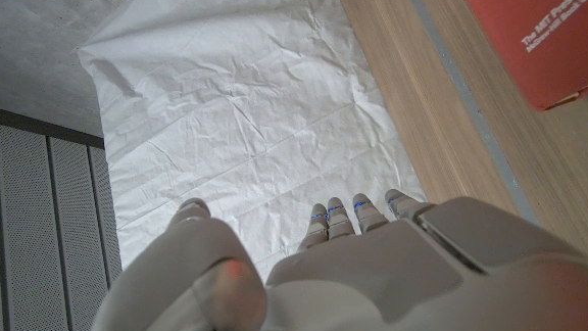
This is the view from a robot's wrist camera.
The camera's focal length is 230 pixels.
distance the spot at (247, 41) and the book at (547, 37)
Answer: 656 millimeters.
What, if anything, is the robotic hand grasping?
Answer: Nothing is in its grasp.
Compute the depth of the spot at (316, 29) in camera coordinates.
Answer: 611 millimeters.
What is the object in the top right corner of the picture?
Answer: It is a red object with white lettering that resembles a book or a box.
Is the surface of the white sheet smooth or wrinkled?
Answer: The white sheet is wrinkled.
